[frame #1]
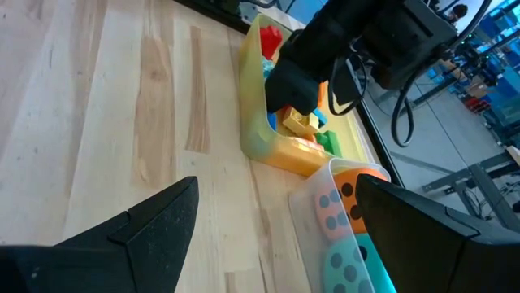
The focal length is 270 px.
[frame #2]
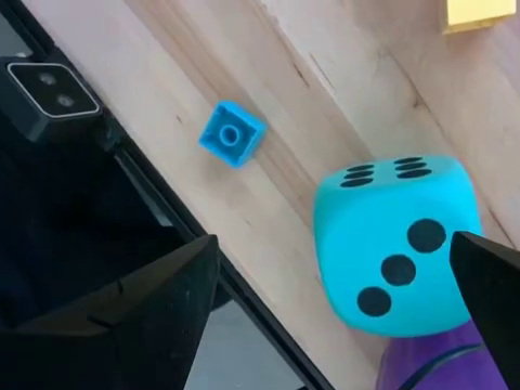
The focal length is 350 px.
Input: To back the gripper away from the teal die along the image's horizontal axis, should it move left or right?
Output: left
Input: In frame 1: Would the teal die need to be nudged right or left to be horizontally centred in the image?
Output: left
